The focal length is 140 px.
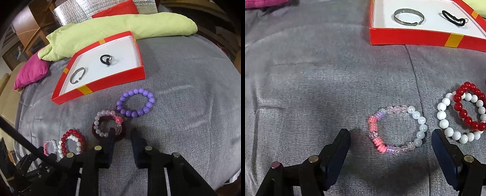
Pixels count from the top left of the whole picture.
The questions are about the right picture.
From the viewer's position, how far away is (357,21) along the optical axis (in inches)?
9.53

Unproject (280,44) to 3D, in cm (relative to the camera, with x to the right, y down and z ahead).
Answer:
(-16.7, -9.8, 21.7)

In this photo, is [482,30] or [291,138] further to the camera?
[482,30]

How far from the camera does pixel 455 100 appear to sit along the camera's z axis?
4.84 inches

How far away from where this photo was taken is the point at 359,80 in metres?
0.157

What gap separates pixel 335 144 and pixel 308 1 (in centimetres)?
49.7

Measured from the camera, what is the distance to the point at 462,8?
27.1 cm

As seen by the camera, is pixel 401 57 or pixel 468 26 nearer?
pixel 401 57

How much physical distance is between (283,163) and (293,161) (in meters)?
0.014

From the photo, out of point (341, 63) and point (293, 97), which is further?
point (341, 63)

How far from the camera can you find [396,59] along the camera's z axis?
0.575 ft

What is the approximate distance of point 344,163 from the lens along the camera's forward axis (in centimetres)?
11.4

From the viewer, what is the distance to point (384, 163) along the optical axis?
112 mm

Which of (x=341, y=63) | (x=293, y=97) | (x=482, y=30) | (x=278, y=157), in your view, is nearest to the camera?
(x=278, y=157)

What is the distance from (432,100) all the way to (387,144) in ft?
0.226

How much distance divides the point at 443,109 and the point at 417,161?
59mm

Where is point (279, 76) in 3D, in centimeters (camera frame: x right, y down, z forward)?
(-12.2, -2.8, 16.9)

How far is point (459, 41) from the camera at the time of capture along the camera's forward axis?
0.573ft

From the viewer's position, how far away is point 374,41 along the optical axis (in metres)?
0.197

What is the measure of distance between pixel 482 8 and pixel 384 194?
0.574 meters

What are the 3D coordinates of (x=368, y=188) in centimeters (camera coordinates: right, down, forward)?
(-0.1, 7.8, 10.2)

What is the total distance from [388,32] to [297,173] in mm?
193

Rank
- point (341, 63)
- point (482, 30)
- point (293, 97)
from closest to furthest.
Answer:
point (293, 97), point (341, 63), point (482, 30)
